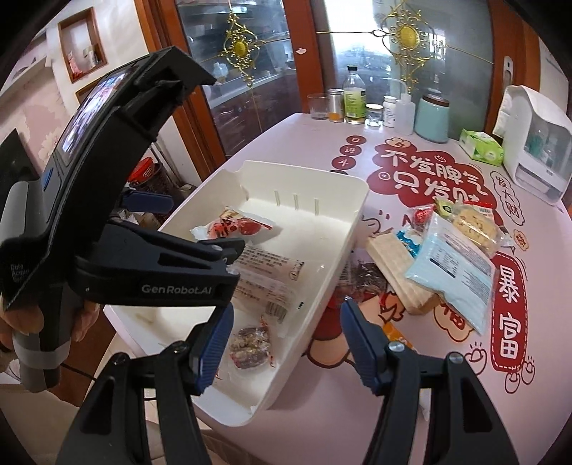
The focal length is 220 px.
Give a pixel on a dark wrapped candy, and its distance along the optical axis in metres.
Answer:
(250, 345), 0.218 metres

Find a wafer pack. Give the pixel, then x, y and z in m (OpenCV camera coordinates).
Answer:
[400,275], at (0.140, 0.036, 0.243)

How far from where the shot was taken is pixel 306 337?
0.201m

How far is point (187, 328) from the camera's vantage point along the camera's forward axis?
0.887 feet

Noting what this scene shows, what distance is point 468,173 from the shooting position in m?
0.388

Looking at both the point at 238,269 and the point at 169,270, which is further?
the point at 238,269

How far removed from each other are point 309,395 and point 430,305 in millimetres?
181

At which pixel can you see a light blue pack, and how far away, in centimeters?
(454,272), 21.4 centimeters

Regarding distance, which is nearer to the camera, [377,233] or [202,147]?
[377,233]

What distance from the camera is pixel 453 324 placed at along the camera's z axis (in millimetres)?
212

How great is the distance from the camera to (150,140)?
0.064 metres

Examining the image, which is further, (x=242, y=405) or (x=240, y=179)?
(x=240, y=179)

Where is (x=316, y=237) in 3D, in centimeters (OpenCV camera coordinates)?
(4.6, -1.3, 33.4)

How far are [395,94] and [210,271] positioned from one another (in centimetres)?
77.0

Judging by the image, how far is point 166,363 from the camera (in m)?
0.061

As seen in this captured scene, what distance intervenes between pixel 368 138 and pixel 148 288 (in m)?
0.626

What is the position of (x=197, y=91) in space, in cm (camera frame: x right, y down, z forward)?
(-46.5, -80.6, 85.5)

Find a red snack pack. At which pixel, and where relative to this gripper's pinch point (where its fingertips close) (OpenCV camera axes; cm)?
(236, 226), offset (-7.2, -6.5, 17.1)

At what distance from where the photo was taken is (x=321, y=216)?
35.8cm

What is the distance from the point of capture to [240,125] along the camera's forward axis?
974 mm

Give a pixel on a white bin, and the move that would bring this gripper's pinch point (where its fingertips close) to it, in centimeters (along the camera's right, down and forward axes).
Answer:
(354,221), offset (7.1, -6.3, 9.9)

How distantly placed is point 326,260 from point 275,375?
19.2 cm

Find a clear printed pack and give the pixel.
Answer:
(271, 275)
